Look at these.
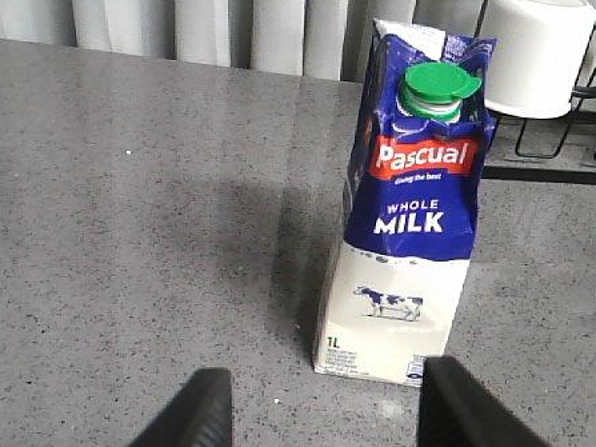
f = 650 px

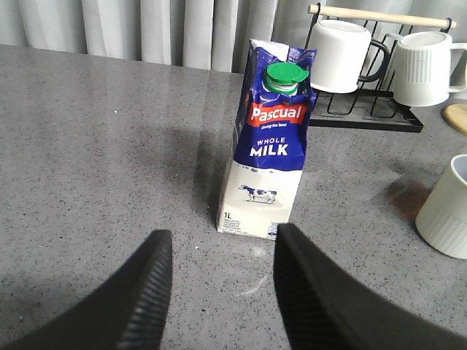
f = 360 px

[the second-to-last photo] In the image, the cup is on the right.
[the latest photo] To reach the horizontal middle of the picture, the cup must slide left.
